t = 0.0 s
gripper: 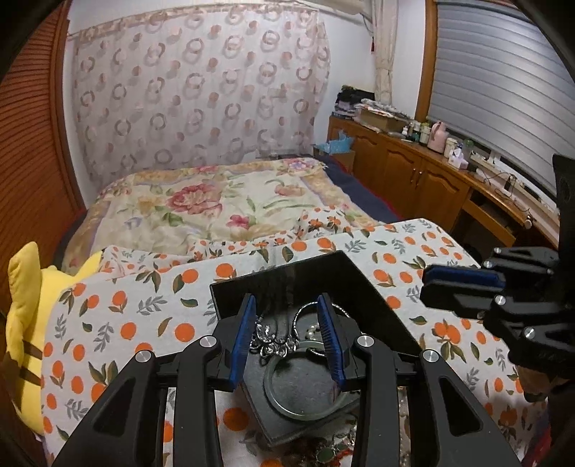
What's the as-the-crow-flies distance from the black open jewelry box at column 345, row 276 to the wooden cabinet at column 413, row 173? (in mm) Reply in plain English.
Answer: I get 1431 mm.
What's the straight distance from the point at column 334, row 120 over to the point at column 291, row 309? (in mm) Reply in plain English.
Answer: Just about 2171 mm.
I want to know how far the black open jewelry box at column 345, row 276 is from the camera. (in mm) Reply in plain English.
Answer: About 210 mm from the camera.
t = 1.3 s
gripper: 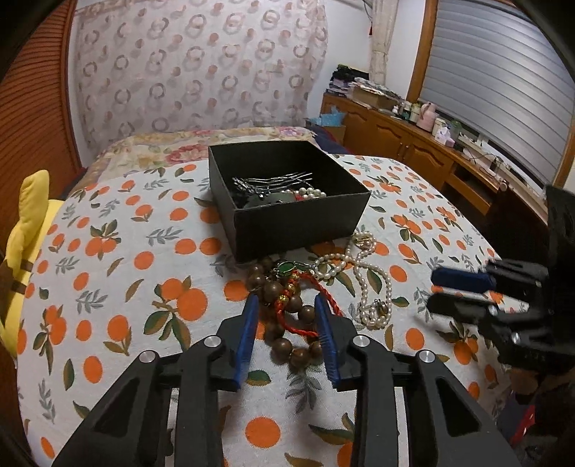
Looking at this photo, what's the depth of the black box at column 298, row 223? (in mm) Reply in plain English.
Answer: About 180 mm.
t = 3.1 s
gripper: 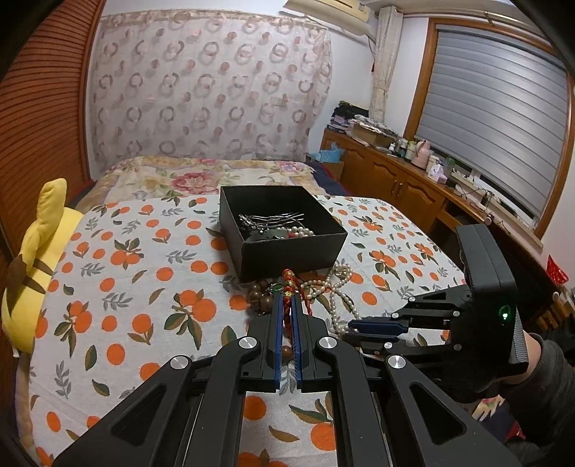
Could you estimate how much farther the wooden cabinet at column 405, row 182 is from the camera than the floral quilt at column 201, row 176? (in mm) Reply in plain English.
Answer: Around 274 mm, I think.
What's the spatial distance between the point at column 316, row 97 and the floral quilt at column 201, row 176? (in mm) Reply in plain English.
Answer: The distance is about 1526 mm.
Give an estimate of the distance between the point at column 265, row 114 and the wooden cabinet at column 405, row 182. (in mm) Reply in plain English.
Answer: approx 1404 mm
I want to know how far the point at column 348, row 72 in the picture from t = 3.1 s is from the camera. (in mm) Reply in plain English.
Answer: About 1767 mm from the camera.
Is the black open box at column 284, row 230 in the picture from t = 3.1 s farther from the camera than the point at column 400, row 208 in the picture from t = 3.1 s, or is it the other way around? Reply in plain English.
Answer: It's the point at column 400, row 208 in the picture from t = 3.1 s.
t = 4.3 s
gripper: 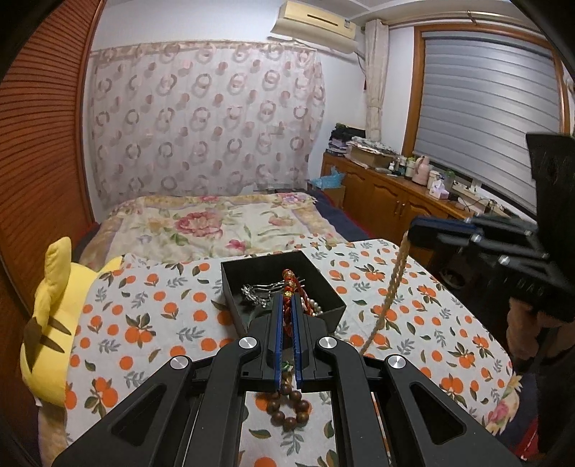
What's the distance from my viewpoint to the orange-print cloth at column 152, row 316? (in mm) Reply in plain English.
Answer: About 261 mm from the camera.
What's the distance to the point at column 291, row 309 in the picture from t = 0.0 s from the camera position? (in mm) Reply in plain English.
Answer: The point at column 291, row 309 in the picture from t = 0.0 s sits about 215 mm away.
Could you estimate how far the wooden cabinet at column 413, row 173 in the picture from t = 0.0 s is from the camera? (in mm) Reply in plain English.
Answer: 1273 mm.
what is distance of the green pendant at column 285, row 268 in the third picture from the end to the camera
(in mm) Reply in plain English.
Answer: About 166 mm.
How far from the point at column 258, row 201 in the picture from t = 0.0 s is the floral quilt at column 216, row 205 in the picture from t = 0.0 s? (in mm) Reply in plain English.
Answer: About 187 mm, straight-line.
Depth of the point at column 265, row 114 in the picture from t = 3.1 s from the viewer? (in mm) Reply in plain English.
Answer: 1844 mm from the camera.
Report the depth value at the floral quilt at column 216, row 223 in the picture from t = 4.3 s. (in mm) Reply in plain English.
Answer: 1114 mm.
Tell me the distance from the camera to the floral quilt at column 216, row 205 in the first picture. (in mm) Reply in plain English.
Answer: 890 mm or so.
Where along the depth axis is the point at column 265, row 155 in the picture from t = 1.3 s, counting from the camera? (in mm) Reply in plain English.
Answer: Somewhere near 253 mm.
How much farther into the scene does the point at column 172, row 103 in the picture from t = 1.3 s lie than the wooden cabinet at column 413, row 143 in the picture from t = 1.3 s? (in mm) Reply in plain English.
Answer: Approximately 205 mm.
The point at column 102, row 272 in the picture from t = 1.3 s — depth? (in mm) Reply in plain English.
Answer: The camera is 149 mm from the point at column 102, row 272 in the picture from t = 1.3 s.
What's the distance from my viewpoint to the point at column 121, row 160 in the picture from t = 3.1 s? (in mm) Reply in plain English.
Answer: Approximately 1529 mm.
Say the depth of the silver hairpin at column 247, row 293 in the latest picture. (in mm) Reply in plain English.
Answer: Roughly 302 mm from the viewpoint.
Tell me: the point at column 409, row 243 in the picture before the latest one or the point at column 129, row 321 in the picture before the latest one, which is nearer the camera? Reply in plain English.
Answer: I'd say the point at column 129, row 321 in the picture before the latest one.
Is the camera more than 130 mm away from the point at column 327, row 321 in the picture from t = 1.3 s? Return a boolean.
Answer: false
